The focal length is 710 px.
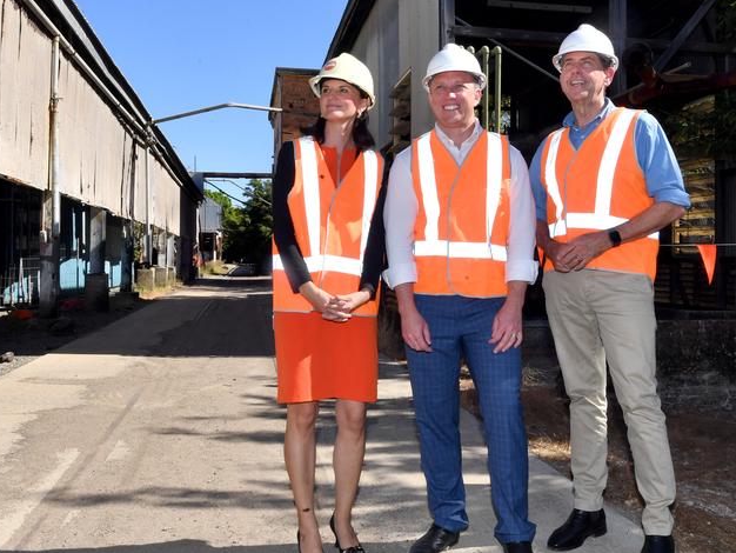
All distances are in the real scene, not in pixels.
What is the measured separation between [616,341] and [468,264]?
74cm

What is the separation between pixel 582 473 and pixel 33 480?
10.5ft

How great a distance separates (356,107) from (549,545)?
2.17 metres

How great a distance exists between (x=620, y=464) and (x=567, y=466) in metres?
0.48

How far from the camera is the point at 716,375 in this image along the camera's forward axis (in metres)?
6.94

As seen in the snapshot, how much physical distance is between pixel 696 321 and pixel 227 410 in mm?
4544

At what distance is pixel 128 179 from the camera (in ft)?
77.0

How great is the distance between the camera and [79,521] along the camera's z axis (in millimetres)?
3636

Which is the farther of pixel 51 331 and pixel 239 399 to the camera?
pixel 51 331

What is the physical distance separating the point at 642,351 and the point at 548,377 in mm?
5256

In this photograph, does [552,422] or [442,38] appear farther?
[442,38]

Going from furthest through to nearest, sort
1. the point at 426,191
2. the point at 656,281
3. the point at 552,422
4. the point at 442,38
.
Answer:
the point at 656,281, the point at 442,38, the point at 552,422, the point at 426,191

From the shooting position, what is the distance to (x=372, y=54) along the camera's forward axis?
17650 mm

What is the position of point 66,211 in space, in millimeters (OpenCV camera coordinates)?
(-9000, -1947, 21239)

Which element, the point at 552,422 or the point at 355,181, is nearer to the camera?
the point at 355,181

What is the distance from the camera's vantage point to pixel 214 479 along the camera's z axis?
172 inches

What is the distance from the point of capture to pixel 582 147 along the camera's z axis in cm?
325

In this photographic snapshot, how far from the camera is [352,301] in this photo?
9.71ft

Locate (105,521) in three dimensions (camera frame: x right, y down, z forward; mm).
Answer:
(-1344, 1254, 3638)

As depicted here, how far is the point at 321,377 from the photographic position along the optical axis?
302 centimetres

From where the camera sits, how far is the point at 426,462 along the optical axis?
10.4 feet

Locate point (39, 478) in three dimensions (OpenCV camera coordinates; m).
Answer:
(-2.01, 1.23, 4.35)

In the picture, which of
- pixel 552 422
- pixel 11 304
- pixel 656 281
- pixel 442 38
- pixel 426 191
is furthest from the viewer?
pixel 11 304
